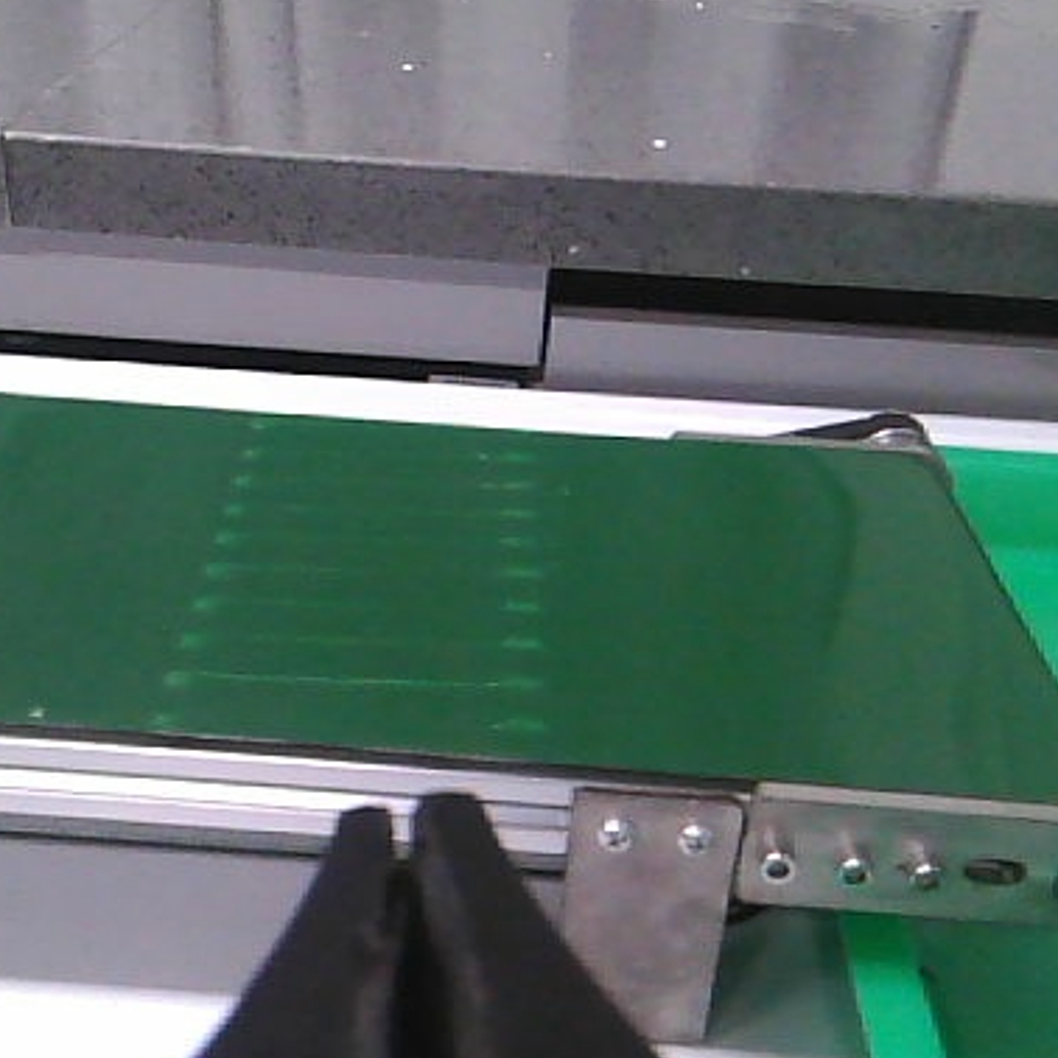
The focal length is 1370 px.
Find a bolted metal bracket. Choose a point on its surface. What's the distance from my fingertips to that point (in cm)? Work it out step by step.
Where the fingertips would meet: pixel (434, 908), depth ≈ 11.7 cm
Bolted metal bracket: pixel (653, 855), depth ≈ 27.6 cm
Forward = object depth − fingertip depth = 27.6 − 11.7 = 15.9 cm
Right of the fingertips ≈ 4.8 cm
Down from the fingertips ≈ 3.3 cm
Total distance = √(forward² + right² + down²) = √(15.9² + 4.8² + 3.3²) = 16.9 cm
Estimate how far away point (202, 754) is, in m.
0.274
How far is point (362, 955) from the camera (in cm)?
8.7
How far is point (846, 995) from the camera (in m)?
0.315
